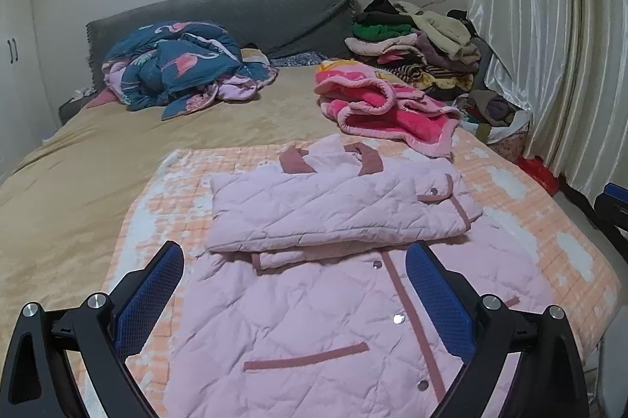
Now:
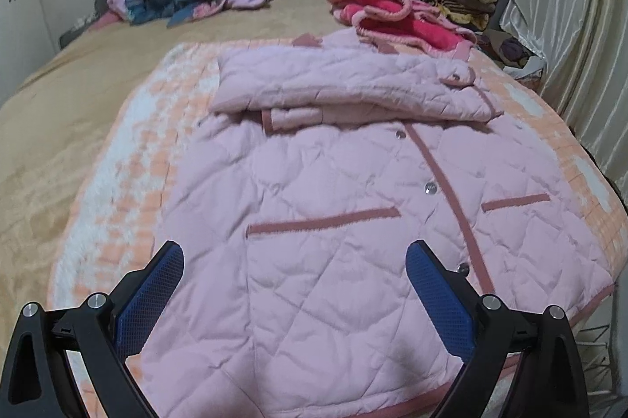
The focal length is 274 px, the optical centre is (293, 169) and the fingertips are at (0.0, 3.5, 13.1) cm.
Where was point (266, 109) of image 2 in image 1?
[255, 252]
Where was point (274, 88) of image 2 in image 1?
[261, 234]
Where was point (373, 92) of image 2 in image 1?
[350, 233]
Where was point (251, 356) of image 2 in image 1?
out of view
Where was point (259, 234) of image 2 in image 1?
[253, 370]
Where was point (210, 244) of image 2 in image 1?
[216, 375]
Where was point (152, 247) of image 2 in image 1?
[168, 369]
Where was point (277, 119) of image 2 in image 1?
[265, 262]
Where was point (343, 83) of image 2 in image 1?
[323, 226]
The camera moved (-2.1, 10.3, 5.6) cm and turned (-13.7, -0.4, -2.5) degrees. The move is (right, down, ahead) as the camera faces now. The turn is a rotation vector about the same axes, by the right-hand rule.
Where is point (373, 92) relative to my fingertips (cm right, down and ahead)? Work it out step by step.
In image 1: (350, 233)
Lens distortion: too large to triangulate
Estimated depth ≈ 33.7 cm
Right of the camera ≈ 10.3 cm
Down from the camera ≈ -10.0 cm
From the fingertips = (right, down, depth) - fingertips = (10.3, -10.0, 33.7) - (0.0, 3.5, 13.1) = (10.3, -13.5, 20.6) cm
Would closing now pinch that exact spot? no
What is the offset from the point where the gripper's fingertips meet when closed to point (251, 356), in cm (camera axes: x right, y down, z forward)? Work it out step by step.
In image 1: out of view, so can't triangulate
Estimated depth ≈ 16.8 cm
Right of the camera ≈ -3.2 cm
Down from the camera ≈ 14.1 cm
From the fingertips = (right, down, depth) - fingertips = (-3.2, 14.1, 16.8) - (0.0, 3.5, 13.1) = (-3.2, 10.6, 3.7) cm
Would closing now pinch that exact spot? no
